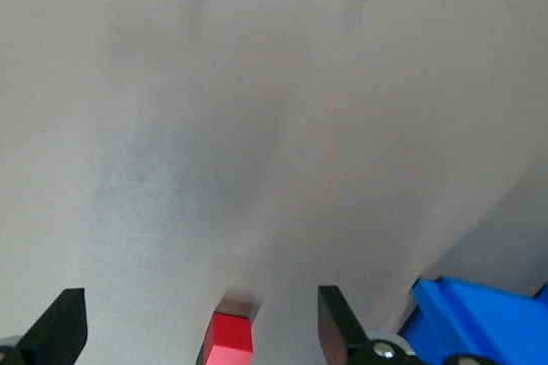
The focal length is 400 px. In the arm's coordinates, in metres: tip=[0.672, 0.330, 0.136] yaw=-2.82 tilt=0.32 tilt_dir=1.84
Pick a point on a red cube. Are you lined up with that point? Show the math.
Red cube: at (231, 347)
Going straight down, the gripper lands at: (213, 150)
Gap right in the image ≈ 0.012 m
Gap up in the image ≈ -0.166 m
Image right, in the arm's axes = (cos(yaw), sin(yaw)) = (cos(-2.82), sin(-2.82)) = (-0.949, -0.316)
Image up, in the arm's axes = (-sin(yaw), cos(yaw)) = (0.316, -0.949)
Move = gap right · image right + gap up · image up = 0.012 · (-0.949, -0.316) + (-0.166) · (0.316, -0.949) = (-0.064, 0.154) m
New position = tip + move = (0.672, 0.330) + (-0.064, 0.154) = (0.608, 0.484) m
Distance to move = √((-0.064)² + 0.154²) = 0.167 m
Lined up (within 0.02 m)? 0.167 ≥ 0.02, so no
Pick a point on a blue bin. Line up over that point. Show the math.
Blue bin: at (484, 316)
Going straight down, the gripper lands at: (213, 150)
Gap right in the image ≈ 0.208 m
Gap up in the image ≈ -0.123 m
Image right, in the arm's axes = (cos(yaw), sin(yaw)) = (cos(-2.82), sin(-2.82)) = (-0.949, -0.316)
Image up, in the arm's axes = (-sin(yaw), cos(yaw)) = (0.316, -0.949)
Move = gap right · image right + gap up · image up = 0.208 · (-0.949, -0.316) + (-0.123) · (0.316, -0.949) = (-0.236, 0.051) m
New position = tip + move = (0.672, 0.330) + (-0.236, 0.051) = (0.436, 0.381) m
Distance to move = √((-0.236)² + 0.051²) = 0.241 m
Already lined up (within 0.02 m)? 0.241 ≥ 0.02, so no
